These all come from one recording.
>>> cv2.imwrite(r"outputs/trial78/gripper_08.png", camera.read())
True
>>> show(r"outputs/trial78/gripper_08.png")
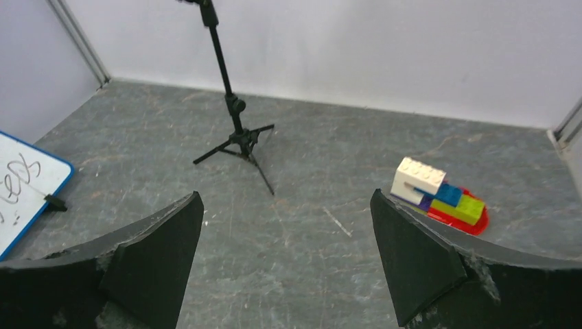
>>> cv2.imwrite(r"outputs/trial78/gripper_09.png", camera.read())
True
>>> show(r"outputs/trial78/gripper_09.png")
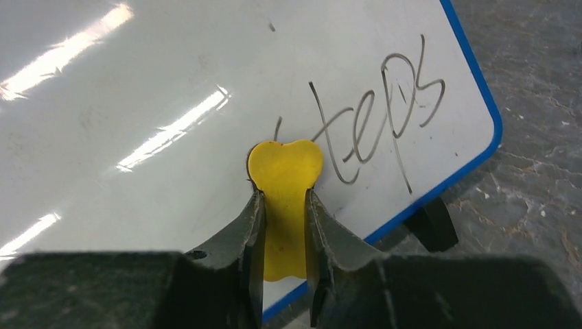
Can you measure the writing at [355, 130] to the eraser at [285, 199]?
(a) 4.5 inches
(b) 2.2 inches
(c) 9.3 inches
b
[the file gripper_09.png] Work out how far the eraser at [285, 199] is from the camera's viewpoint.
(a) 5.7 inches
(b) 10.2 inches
a
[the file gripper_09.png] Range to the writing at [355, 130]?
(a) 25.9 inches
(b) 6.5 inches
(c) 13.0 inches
b
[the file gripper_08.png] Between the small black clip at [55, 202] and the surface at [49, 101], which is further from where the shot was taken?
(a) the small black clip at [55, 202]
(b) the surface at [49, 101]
b
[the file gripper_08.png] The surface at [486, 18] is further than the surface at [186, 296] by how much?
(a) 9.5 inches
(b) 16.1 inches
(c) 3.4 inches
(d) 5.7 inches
c
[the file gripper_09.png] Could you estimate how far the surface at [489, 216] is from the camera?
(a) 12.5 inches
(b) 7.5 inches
b
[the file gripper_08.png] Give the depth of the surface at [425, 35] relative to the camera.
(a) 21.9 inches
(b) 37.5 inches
a
